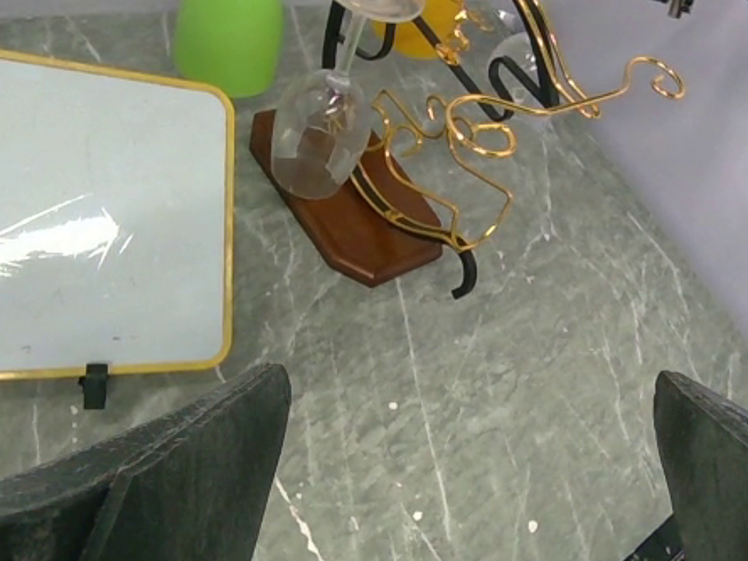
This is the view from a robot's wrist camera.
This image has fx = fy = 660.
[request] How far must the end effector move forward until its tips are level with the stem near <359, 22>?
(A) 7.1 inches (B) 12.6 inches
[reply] B
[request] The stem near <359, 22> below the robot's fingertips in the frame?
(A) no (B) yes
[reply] A
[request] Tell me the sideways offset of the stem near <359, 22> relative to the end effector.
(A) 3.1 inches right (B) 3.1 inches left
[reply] B
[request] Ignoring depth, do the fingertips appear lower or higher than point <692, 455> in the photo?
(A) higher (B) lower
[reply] A
